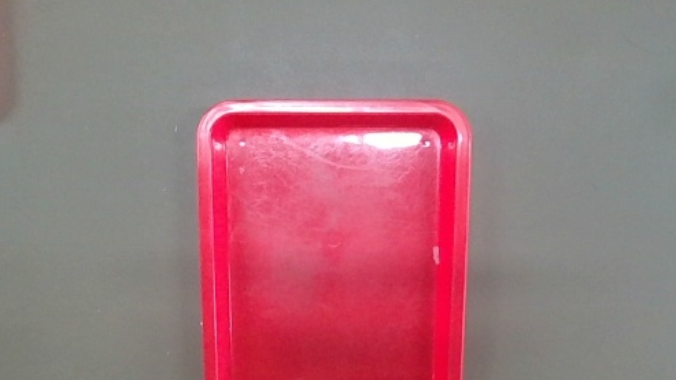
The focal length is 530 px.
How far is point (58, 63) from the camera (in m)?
0.536
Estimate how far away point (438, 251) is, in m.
0.554
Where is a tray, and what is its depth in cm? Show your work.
Pixel: (335, 200)
Endpoints: (202, 264), (465, 264)
Apparent size = 465 - 202 = 263 px
True size ≈ 26.3 cm
Distance from the camera = focal length * true size / apparent size = 530 * 26.3 / 263 = 53.0 cm
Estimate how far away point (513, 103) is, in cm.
53.3
